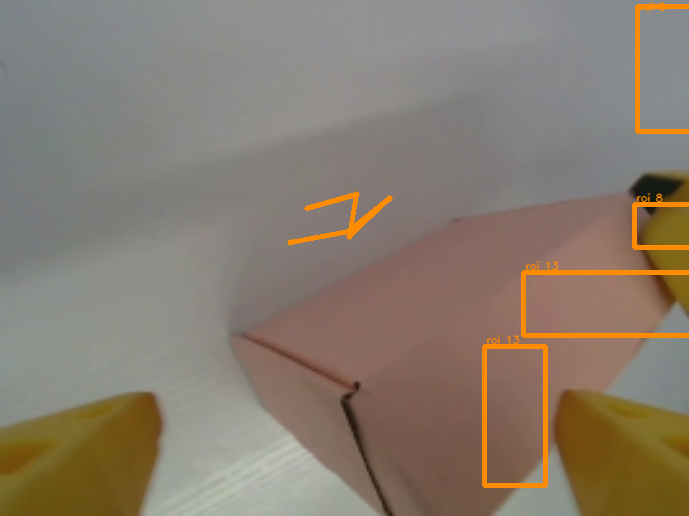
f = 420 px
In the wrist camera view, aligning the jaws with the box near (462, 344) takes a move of 2.9 centimetres right and 0.4 centimetres up.
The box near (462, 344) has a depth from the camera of 10.9 centimetres.
